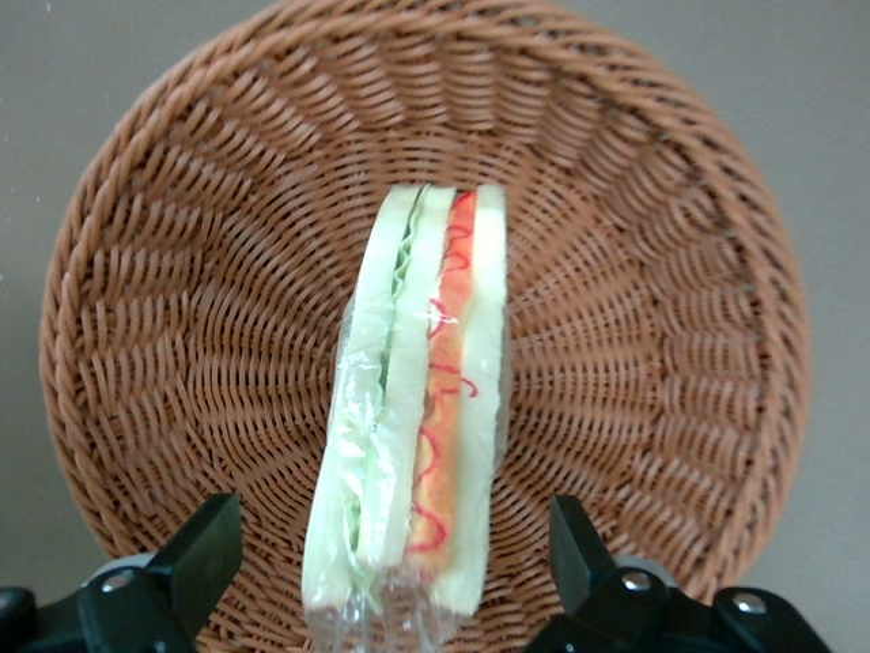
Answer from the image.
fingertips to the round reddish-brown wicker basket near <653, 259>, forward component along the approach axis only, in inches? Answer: 3 inches
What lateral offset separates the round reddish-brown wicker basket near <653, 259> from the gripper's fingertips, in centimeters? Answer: 10 centimeters to the right
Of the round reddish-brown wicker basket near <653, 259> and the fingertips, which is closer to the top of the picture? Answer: the round reddish-brown wicker basket near <653, 259>
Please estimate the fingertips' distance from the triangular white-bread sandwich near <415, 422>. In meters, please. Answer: 0.03 meters
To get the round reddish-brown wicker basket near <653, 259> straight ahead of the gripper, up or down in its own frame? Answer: up
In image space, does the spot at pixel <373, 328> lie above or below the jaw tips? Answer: above
